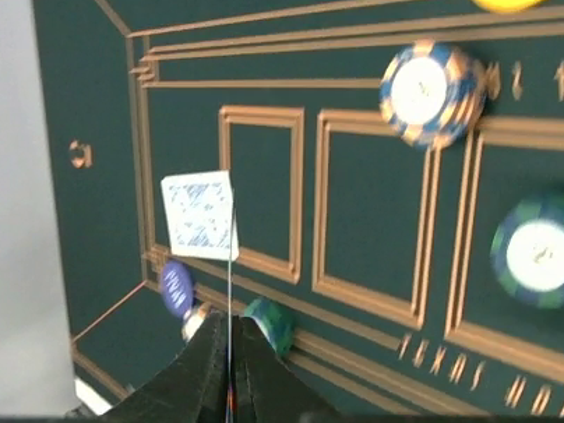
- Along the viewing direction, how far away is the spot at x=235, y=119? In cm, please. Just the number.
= 37.8
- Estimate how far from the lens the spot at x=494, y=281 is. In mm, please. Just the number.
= 260
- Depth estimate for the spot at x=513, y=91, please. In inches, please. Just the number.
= 9.6
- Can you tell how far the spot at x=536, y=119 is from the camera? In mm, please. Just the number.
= 238
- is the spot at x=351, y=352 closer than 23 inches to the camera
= yep
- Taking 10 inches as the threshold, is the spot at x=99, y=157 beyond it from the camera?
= yep
